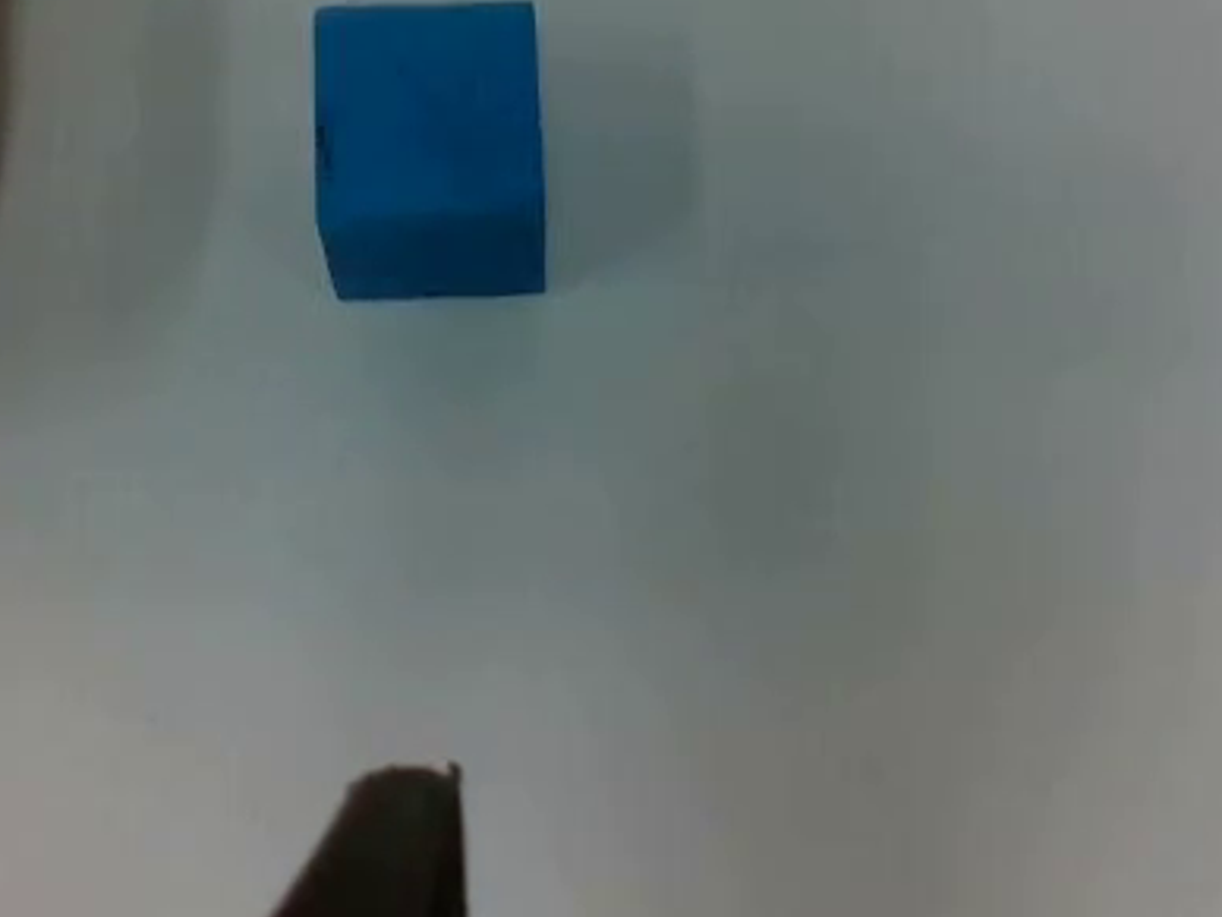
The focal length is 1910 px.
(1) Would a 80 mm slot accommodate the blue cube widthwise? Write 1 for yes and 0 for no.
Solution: 1
